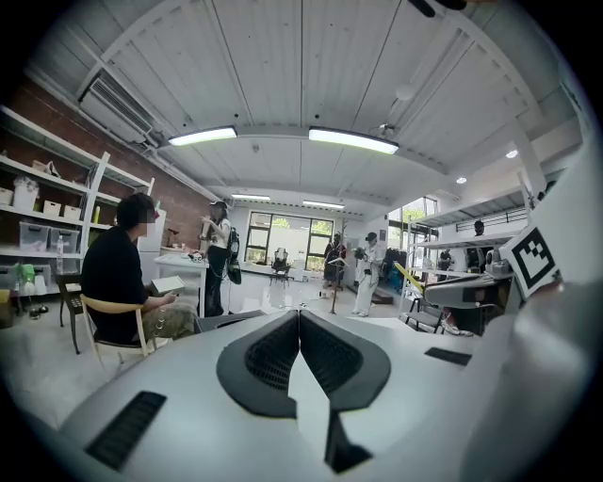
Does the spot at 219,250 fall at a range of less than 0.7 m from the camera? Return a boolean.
false
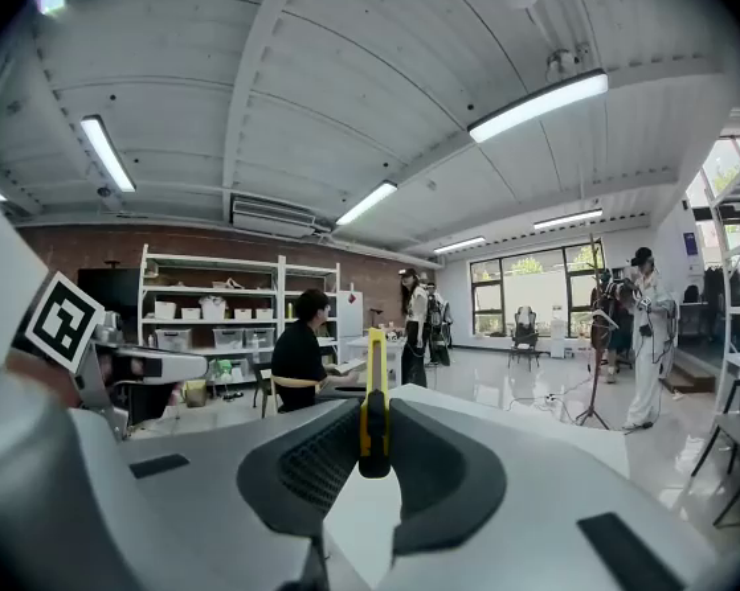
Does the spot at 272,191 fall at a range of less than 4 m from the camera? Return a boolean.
true
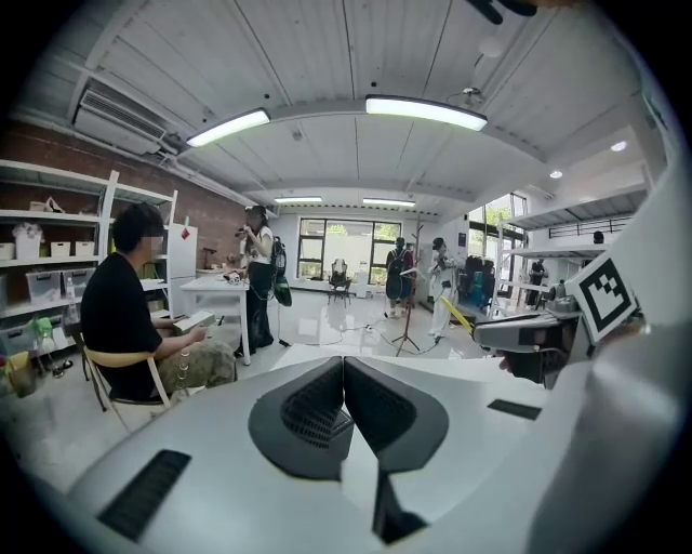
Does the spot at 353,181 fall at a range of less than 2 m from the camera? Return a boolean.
false
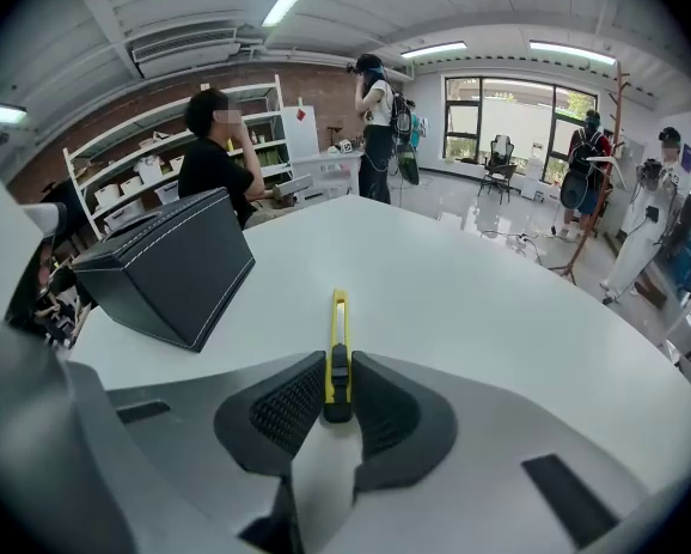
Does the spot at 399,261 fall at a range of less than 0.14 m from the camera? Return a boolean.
false
